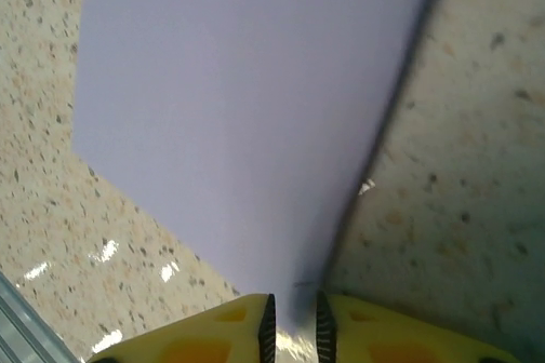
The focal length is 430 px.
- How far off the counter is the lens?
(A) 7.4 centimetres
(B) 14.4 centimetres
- (A)
